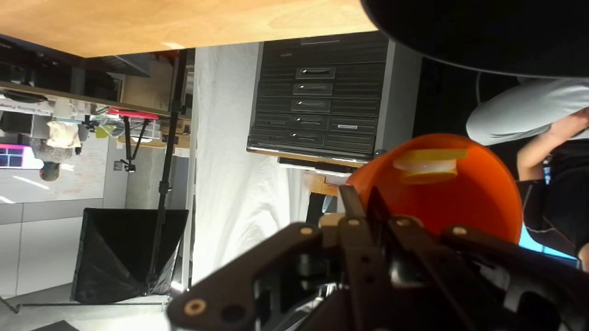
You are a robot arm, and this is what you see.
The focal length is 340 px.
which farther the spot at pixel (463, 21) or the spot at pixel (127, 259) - The spot at pixel (127, 259).
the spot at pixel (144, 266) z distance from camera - 4.3 ft.
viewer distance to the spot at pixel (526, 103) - 3.2 ft.
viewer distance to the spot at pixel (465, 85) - 5.3 ft.
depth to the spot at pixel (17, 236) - 14.8 ft.
